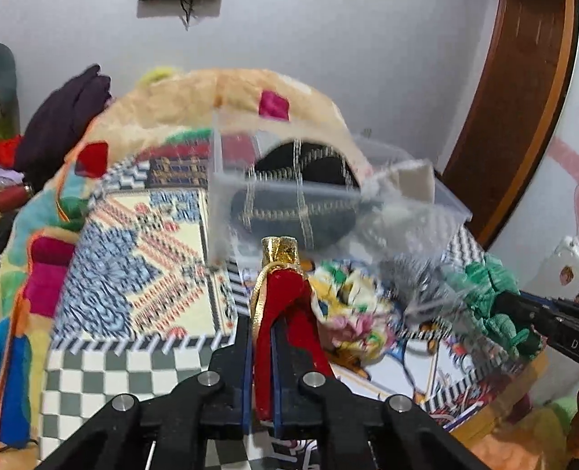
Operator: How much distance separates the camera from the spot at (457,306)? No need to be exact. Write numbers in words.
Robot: Twenty centimetres
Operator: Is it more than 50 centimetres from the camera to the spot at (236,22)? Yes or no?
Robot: Yes
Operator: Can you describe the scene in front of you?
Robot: I see a surface covered with a patterned cloth, with a large translucent plastic bin standing on it. A red item with gold trim is close to my gripper, and several crumpled cloth-like items lie nearby. Behind them are more colourful fabrics, a pale wall and a brown wooden panel.
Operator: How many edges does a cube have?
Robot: A cube has twelve edges.
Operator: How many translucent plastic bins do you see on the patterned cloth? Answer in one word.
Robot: One
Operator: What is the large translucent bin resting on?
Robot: The translucent bin is resting on the patterned cloth.
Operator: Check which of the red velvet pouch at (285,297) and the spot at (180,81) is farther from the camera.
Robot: The spot at (180,81)
